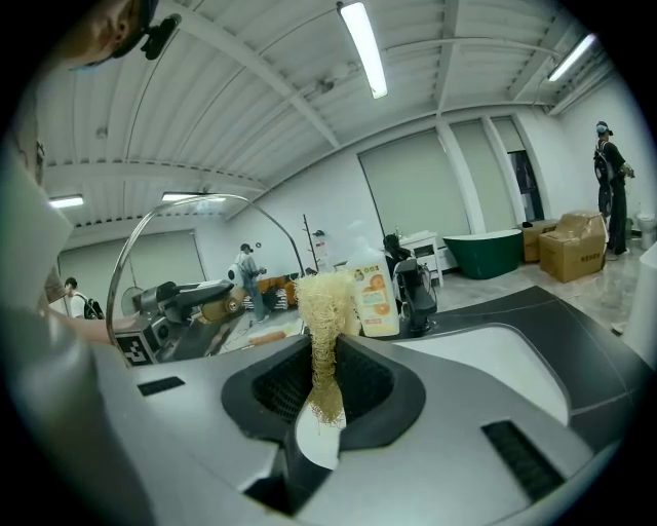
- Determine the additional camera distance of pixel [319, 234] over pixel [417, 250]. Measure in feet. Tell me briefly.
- Pixel [319, 234] is more remote from the camera than pixel [417, 250] by 3.3 ft.
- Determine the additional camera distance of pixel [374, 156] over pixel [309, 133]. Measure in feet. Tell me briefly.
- Pixel [374, 156] is more remote from the camera than pixel [309, 133] by 1.2 ft.
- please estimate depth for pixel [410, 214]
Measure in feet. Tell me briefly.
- The distance between the lens and pixel [410, 214] is 8.2 ft.
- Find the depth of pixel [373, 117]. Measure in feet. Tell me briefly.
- Pixel [373, 117] sits 6.7 ft from the camera.
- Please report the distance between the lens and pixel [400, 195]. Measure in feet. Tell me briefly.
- From where the picture was taken, pixel [400, 195] is about 8.2 ft away.
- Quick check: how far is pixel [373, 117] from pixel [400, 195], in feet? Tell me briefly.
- Pixel [400, 195] lies at a distance from pixel [373, 117] of about 4.8 ft.
